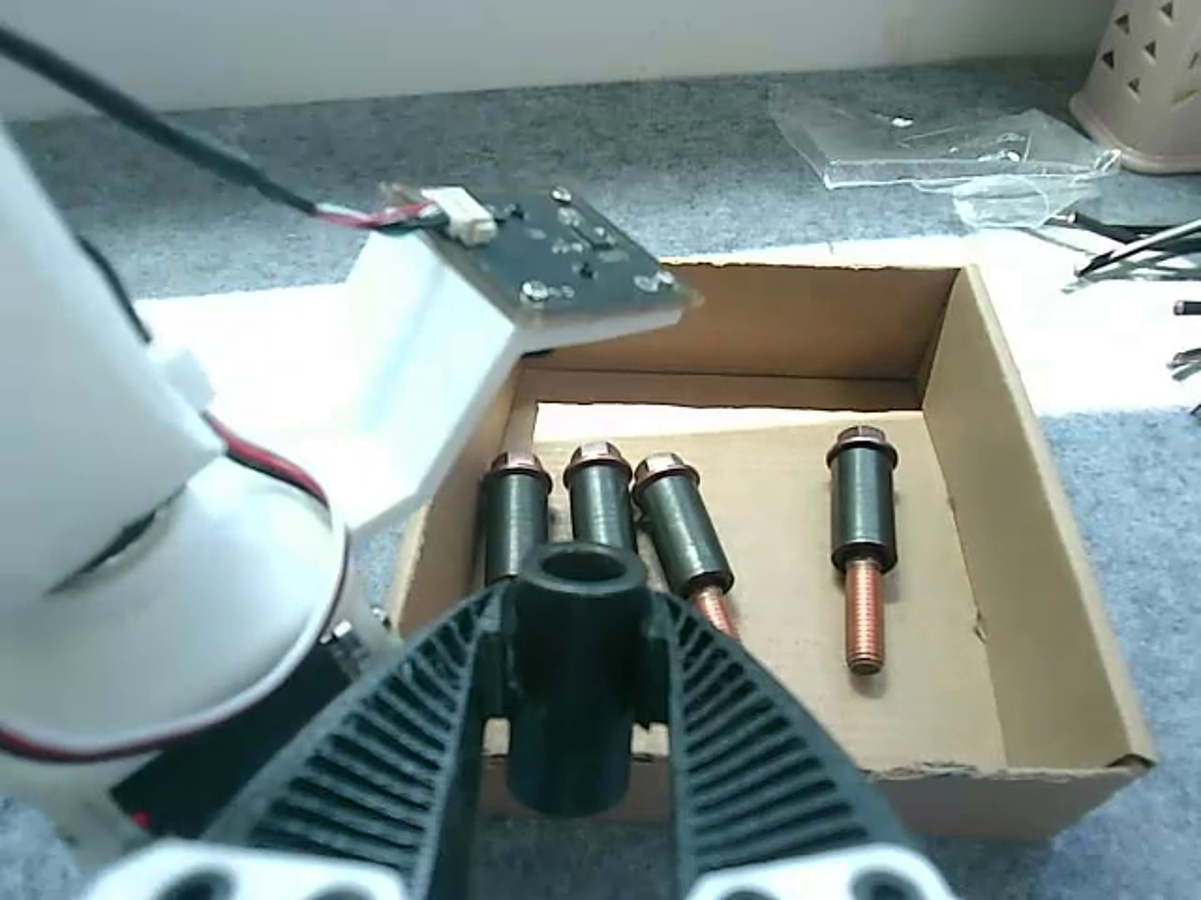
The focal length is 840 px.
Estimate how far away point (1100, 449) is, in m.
0.274
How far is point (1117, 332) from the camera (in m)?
0.310
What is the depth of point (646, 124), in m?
0.409
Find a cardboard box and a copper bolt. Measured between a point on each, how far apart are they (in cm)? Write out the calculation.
Cardboard box: at (999, 726), depth: about 21.5 cm
Copper bolt: at (866, 582), depth: about 22.9 cm
Difference in the image plane: about 4.5 cm
Depth difference = 22.9 - 21.5 = 1.4 cm
Straight-line distance = sqrt(difference in the image plane^2 + depth difference^2) = sqrt(4.5^2 + 1.4^2) = 4.7 cm
